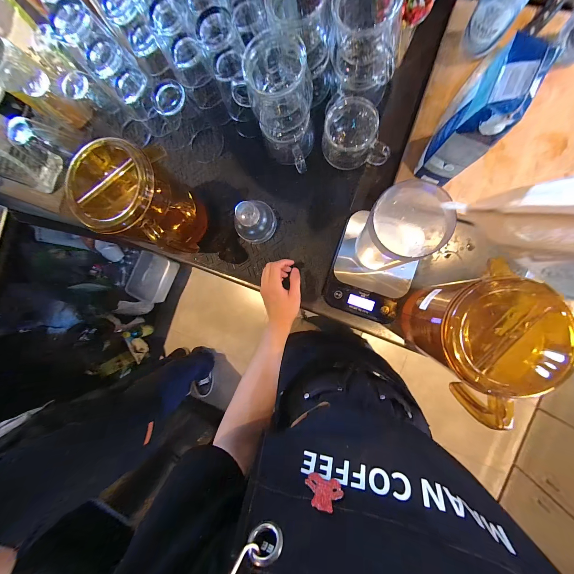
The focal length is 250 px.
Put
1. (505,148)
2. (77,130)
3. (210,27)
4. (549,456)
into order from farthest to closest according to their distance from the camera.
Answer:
(549,456) → (77,130) → (505,148) → (210,27)

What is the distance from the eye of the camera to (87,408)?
69.1 cm

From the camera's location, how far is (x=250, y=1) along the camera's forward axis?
15.18 inches

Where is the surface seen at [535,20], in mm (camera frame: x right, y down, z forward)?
(434, -464, 431)

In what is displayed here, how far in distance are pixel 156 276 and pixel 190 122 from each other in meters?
0.901

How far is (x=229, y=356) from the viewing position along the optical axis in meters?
1.533

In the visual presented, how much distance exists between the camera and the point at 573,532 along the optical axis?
90.8cm

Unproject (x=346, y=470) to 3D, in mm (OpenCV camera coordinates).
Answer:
(58, 178, 239)

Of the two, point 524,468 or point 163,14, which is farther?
point 524,468

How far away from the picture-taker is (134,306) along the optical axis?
122.9cm

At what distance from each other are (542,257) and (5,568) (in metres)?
0.853

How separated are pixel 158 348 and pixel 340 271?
126.3 cm

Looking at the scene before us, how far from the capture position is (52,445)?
60.2 centimetres

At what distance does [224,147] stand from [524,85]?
51.7cm

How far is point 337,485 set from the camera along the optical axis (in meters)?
0.228

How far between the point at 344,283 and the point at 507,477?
1.494m

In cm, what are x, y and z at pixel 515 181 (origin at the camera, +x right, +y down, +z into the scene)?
(41.4, -19.1, 44.9)

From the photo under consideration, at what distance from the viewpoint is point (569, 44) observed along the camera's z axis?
0.405m

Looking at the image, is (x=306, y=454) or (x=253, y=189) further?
(x=253, y=189)

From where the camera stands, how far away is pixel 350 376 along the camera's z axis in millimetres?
466

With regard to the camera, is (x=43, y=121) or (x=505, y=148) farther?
(x=43, y=121)

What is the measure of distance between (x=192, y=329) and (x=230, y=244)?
3.500 ft

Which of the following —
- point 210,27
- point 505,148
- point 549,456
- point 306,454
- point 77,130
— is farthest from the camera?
point 549,456
